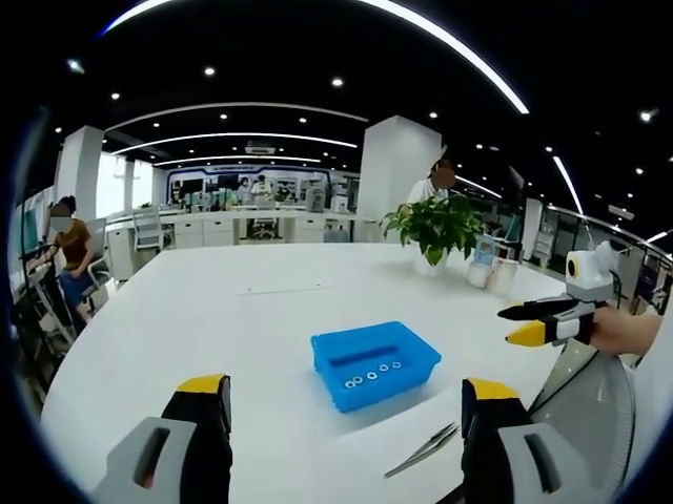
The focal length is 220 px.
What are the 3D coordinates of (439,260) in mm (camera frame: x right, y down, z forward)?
(318, -39, 743)

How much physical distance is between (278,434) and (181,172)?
21.208ft

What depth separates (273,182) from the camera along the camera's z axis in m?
4.925

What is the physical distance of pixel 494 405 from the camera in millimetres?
66

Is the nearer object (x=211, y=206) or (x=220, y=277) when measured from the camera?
(x=220, y=277)

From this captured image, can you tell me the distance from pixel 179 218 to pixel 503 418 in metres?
2.950

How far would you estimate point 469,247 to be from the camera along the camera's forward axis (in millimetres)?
737

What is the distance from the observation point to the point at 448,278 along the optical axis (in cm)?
83.7

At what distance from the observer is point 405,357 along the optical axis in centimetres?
36.4

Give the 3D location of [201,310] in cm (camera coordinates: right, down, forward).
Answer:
(-34.9, 9.0, 43.3)

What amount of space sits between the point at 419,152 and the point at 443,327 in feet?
10.348

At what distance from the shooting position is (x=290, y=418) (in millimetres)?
230

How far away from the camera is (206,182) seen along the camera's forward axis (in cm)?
439.5

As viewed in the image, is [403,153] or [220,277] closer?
[220,277]

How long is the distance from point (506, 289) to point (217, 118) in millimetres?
4755

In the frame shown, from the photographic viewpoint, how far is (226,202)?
4619 mm

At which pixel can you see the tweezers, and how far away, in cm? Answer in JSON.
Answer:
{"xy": [423, 450], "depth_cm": 19.1}

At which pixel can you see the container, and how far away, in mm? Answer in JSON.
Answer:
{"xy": [375, 362], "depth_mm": 351}

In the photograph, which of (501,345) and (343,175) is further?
(343,175)
